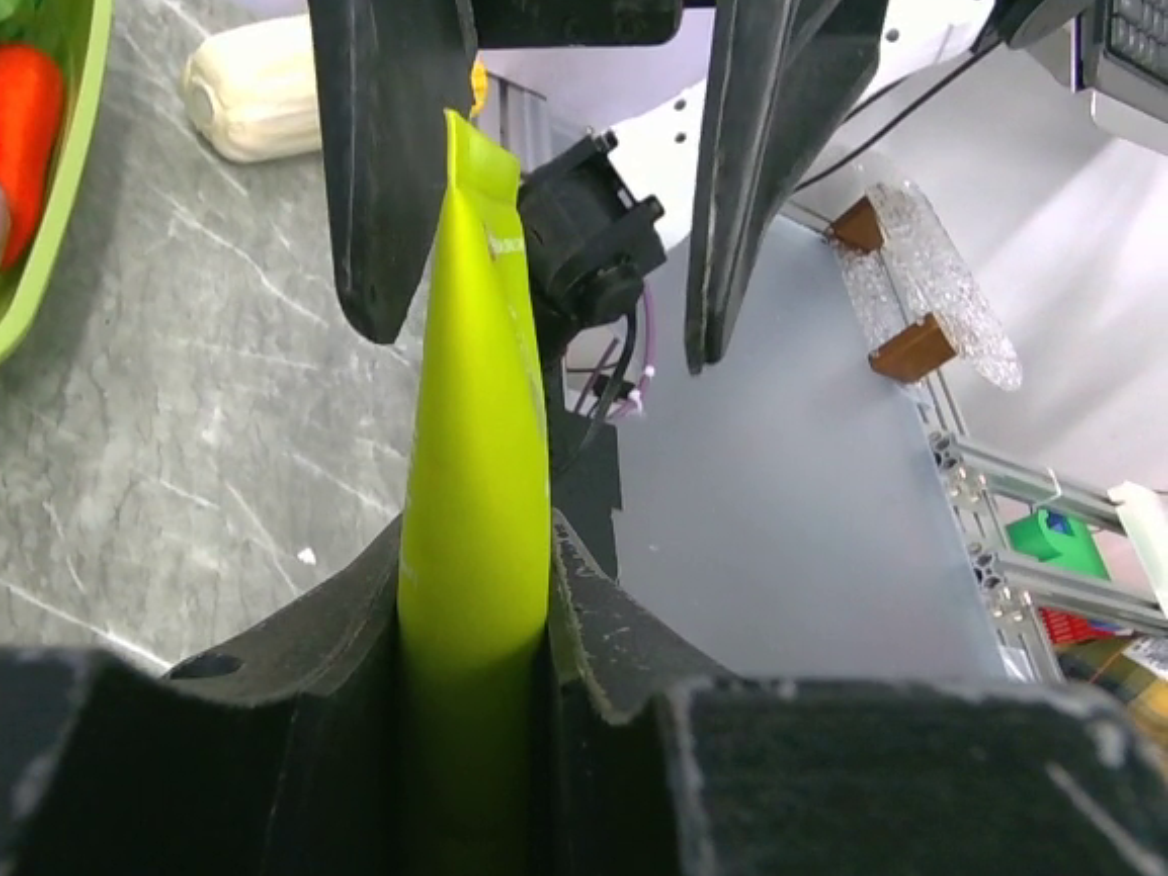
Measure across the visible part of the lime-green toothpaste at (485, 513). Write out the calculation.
Physical size ≈ 1.7 cm
Edge pixels: (405, 509), (548, 517)
Size in the image = sqrt((548 - 405)^2 + (517 - 509)^2) = 143 px
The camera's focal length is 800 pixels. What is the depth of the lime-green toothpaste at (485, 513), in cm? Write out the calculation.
Distance = focal length * physical size / size in the image = 800 * 1.7 / 143 = 9.5 cm
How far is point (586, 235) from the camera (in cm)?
42.4
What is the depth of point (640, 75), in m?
0.703
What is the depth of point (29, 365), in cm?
38.2
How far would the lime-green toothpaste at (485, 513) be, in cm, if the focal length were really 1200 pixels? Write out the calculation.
Distance = focal length * physical size / size in the image = 1200 * 1.7 / 143 = 14.3 cm
